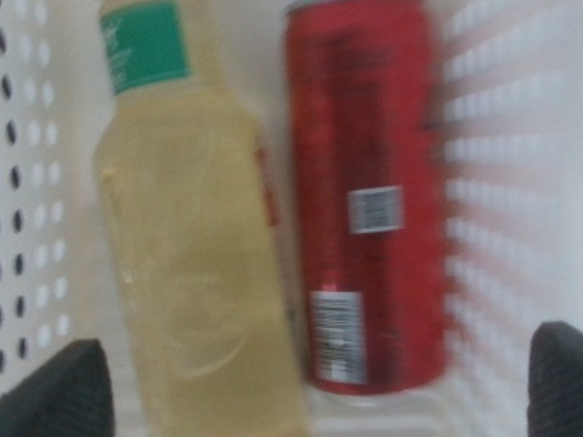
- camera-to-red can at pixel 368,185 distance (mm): 230
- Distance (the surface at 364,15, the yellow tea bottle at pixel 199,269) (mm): 99
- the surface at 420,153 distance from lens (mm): 234
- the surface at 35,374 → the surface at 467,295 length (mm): 188
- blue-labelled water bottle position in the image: Not in frame.
